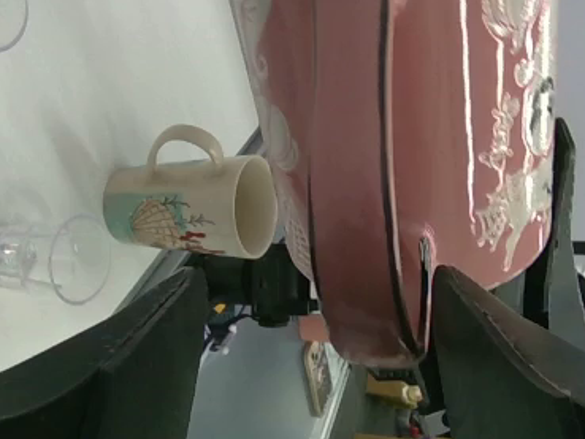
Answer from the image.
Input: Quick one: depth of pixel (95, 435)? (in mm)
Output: It's 81 mm away.
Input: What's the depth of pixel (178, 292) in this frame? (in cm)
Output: About 12.5 cm.
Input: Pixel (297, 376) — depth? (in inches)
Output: 39.8 in.
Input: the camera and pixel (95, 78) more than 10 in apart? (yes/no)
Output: yes
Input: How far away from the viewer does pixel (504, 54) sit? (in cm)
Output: Close to 13.8 cm.
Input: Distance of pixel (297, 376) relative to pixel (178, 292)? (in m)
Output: About 0.918 m apart.
